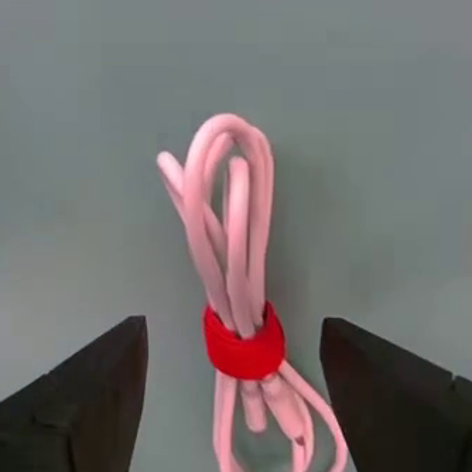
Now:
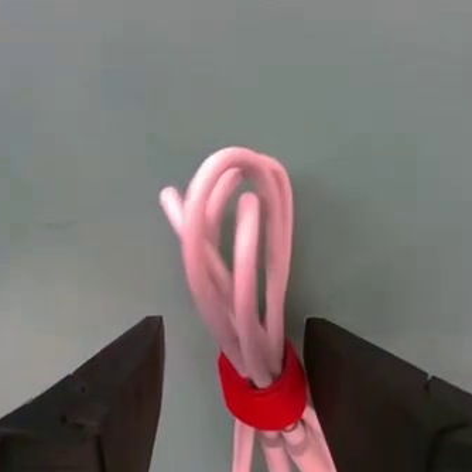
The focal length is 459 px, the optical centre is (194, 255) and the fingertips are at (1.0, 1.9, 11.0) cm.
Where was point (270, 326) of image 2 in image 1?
[253, 279]
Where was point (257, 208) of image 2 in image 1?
[247, 171]
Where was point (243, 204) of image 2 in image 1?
[234, 167]
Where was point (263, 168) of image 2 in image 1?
[251, 135]
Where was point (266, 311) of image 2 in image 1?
[250, 265]
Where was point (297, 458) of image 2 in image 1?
[274, 407]
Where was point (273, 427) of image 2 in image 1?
[251, 377]
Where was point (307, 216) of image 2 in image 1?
[288, 188]
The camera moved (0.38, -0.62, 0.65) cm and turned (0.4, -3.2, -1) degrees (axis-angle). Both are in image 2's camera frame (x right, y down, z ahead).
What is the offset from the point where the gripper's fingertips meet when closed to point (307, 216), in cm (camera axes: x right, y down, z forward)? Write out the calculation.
Match in image 1: (288, 188)
Lens distortion: small
Without the rotation = (288, 188) rotated by (-0.4, 3.2, 1) degrees = (316, 192)
Disparity in y = 192 - 216 = -24 px
Pixels from centre = 192 - 255 = -63 px
Depth = (focal length · move down - pixels from centre · move ahead) / disparity = (459 · (-0.62) - (-63) · 0.65) / (-24) = (-284.58 - (-40.95)) / (-24) = -243.63 / (-24) = 10.2 cm
Right of the camera = (x - centre x) · depth / focal length = (307 - 194) · 10.2 / 459 = 2.5 cm
Down from the camera = (y - centre y) · depth / focal length = (216 - 255) · 10.2 / 459 = -0.9 cm
Offset = (right, down, depth) - fingertips = (2.5, -0.9, 10.2) - (1.0, 1.9, 11.0) = (1.5, -2.8, -0.8) cm
Between the fingers? no
